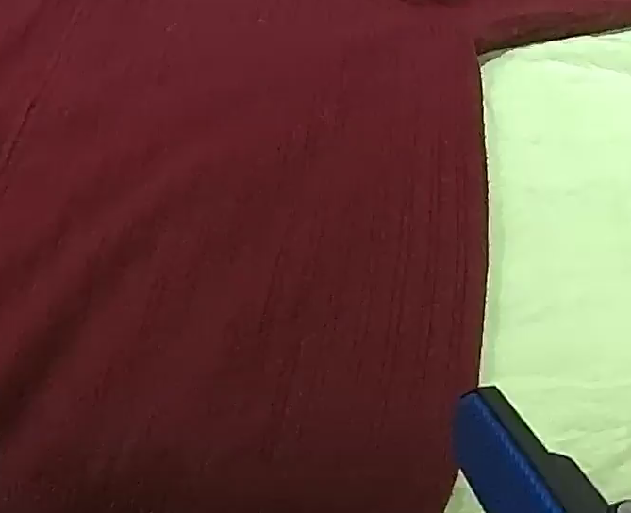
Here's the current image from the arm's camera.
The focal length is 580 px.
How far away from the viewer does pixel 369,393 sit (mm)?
206 millimetres

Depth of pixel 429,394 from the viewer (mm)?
206 millimetres

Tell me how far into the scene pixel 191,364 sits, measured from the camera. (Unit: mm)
209 millimetres

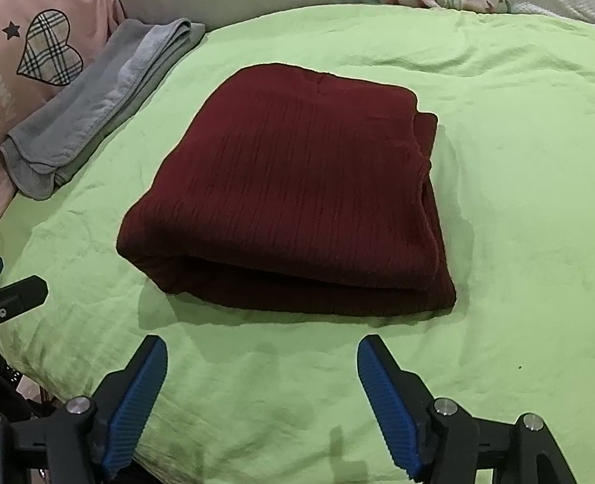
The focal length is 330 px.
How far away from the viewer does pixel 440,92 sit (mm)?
334 millimetres

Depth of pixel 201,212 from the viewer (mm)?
188 millimetres

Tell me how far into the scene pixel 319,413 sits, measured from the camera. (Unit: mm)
172 millimetres

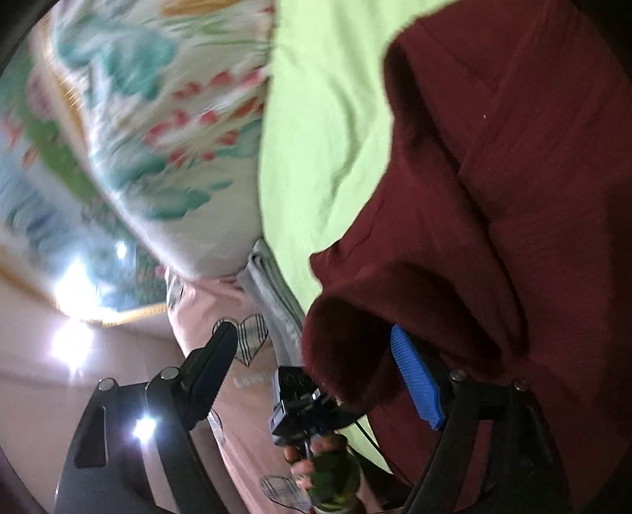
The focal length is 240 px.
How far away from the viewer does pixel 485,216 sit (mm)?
97 millimetres

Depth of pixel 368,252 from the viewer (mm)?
207 millimetres

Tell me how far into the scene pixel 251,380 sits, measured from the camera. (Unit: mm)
719 millimetres

